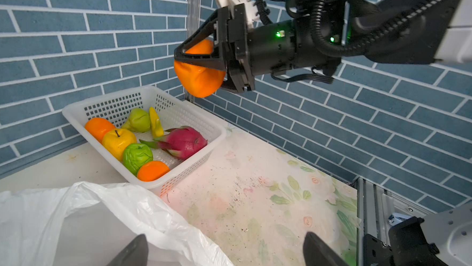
### How far are the fingers' ends from the orange toy fruit near (x=198, y=74)?
19.7 centimeters in a straight line.

